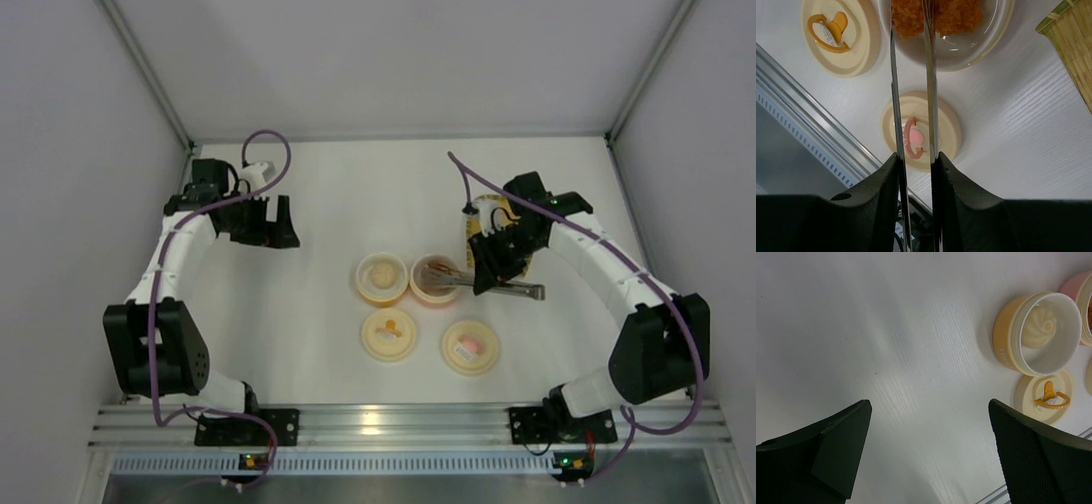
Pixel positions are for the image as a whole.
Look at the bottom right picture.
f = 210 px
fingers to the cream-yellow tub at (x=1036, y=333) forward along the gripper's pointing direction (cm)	14.5
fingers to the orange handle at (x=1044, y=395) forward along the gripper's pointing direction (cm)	12.0
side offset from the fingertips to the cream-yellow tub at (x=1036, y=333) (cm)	14.8 right
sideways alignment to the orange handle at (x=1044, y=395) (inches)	7.8 right
